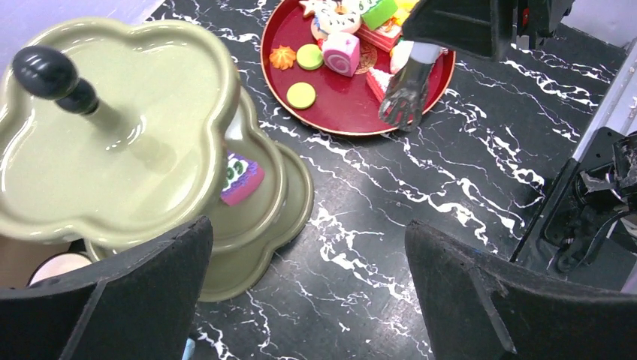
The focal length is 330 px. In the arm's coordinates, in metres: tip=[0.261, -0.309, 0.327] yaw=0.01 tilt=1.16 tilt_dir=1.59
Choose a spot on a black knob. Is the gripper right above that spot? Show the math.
Black knob: pixel (45, 71)
Where the gripper would land: (316, 258)
Offset right in the picture ≈ -0.142 m
Offset up in the picture ≈ 0.081 m
Picture right, in the arm's axes = (cos(yaw), sin(yaw)) = (cos(0.01), sin(0.01)) = (1.000, 0.010)
Picture up, in the arm's axes = (-sin(yaw), cos(yaw)) = (-0.010, 1.000)
Move = offset right × picture right + offset up × picture up = -0.142 × (1.000, 0.010) + 0.081 × (-0.010, 1.000) = (-0.143, 0.080) m
New position = tip + move = (0.261, -0.309) + (-0.143, 0.080) = (0.118, -0.229) m
Length of the move = √((-0.143)² + 0.080²) = 0.164 m
Lined up (within 0.02 m)? 0.164 ≥ 0.02, so no
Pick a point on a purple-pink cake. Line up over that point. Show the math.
Purple-pink cake: pixel (240, 178)
Where the gripper would land: (316, 258)
Offset right in the picture ≈ -0.070 m
Offset up in the picture ≈ 0.066 m
Picture right, in the arm's axes = (cos(yaw), sin(yaw)) = (cos(0.01), sin(0.01)) = (1.000, 0.010)
Picture up, in the arm's axes = (-sin(yaw), cos(yaw)) = (-0.010, 1.000)
Move = offset right × picture right + offset up × picture up = -0.070 × (1.000, 0.010) + 0.066 × (-0.010, 1.000) = (-0.071, 0.065) m
New position = tip + move = (0.261, -0.309) + (-0.071, 0.065) = (0.190, -0.244) m
Length of the move = √((-0.071)² + 0.065²) = 0.096 m
Lined up before the move (within 0.02 m)? 0.096 ≥ 0.02, so no
